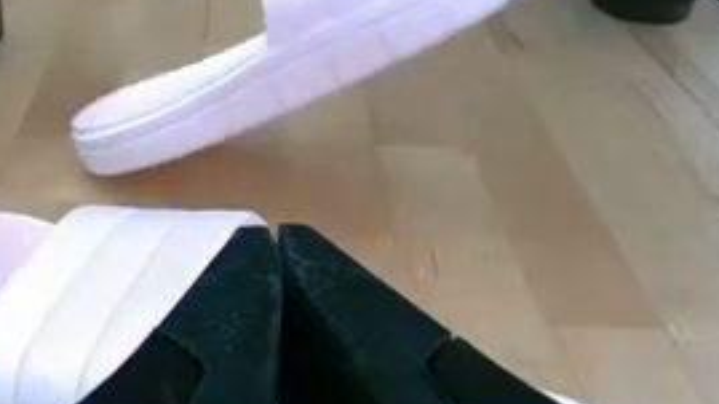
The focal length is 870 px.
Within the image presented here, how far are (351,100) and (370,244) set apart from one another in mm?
135

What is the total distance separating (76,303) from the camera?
0.861 feet

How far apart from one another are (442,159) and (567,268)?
0.09 meters

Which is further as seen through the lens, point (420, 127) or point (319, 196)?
point (420, 127)

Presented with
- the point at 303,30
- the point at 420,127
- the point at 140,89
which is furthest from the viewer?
the point at 420,127

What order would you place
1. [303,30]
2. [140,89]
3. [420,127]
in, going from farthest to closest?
[420,127], [140,89], [303,30]

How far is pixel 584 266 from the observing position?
1.305ft

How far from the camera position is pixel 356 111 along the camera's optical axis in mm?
491

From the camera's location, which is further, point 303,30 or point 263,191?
point 263,191

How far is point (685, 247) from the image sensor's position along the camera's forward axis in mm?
418

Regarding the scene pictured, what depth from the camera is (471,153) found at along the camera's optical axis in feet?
1.53

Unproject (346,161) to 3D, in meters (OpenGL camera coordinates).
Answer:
(-0.008, 0.021, -0.447)

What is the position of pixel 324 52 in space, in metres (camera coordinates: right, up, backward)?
(-0.014, 0.060, -0.348)

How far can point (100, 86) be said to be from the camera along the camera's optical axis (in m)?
0.49

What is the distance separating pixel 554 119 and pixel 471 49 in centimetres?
9.1

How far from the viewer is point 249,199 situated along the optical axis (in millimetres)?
411

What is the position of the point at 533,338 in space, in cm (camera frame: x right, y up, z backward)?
(6.4, -5.1, -35.7)

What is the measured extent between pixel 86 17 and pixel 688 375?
41.4 cm

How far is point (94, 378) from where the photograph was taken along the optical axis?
0.24 metres

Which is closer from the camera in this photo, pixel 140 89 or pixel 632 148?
pixel 140 89

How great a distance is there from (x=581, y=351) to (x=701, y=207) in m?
0.13

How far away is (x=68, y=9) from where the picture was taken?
0.57m

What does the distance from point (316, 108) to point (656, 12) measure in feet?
0.91
